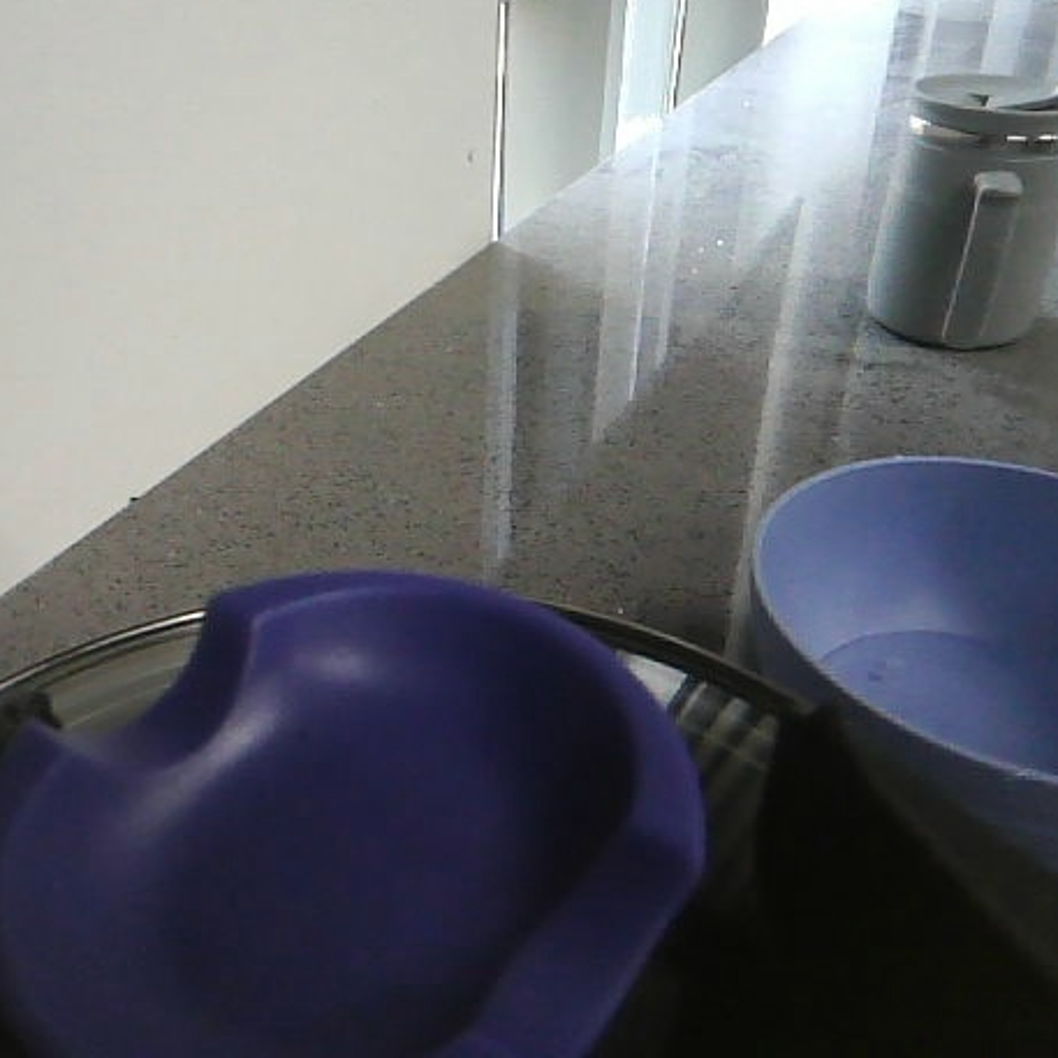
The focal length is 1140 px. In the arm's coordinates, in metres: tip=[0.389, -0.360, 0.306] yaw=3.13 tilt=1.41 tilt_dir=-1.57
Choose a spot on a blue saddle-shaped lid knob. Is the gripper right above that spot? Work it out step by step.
Blue saddle-shaped lid knob: at (394, 827)
Where the gripper would land: (421, 780)
Offset right in the picture ≈ -0.002 m
Offset up in the picture ≈ -0.013 m
Picture right, in the arm's axes = (cos(yaw), sin(yaw)) = (cos(3.13), sin(3.13)) = (-1.000, 0.012)
Picture up, in the arm's axes = (-sin(yaw), cos(yaw)) = (-0.012, -1.000)
Move = offset right × picture right + offset up × picture up = -0.002 × (-1.000, 0.012) + (-0.013) × (-0.012, -1.000) = (0.002, 0.013) m
New position = tip + move = (0.389, -0.360) + (0.002, 0.013) = (0.391, -0.347) m
Length of the move = √(0.002² + 0.013²) = 0.013 m
Lined up (within 0.02 m)? 0.013 < 0.02, so yes
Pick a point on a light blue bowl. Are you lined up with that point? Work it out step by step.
Light blue bowl: at (971, 605)
Where the gripper would land: (421, 780)
Offset right in the picture ≈ 0.184 m
Offset up in the picture ≈ 0.232 m
Picture right, in the arm's axes = (cos(yaw), sin(yaw)) = (cos(3.13), sin(3.13)) = (-1.000, 0.012)
Picture up, in the arm's axes = (-sin(yaw), cos(yaw)) = (-0.012, -1.000)
Move = offset right × picture right + offset up × picture up = 0.184 × (-1.000, 0.012) + 0.232 × (-0.012, -1.000) = (-0.187, -0.230) m
New position = tip + move = (0.389, -0.360) + (-0.187, -0.230) = (0.202, -0.590) m
Length of the move = √((-0.187)² + (-0.230)²) = 0.296 m
Lined up (within 0.02 m)? 0.296 ≥ 0.02, so no
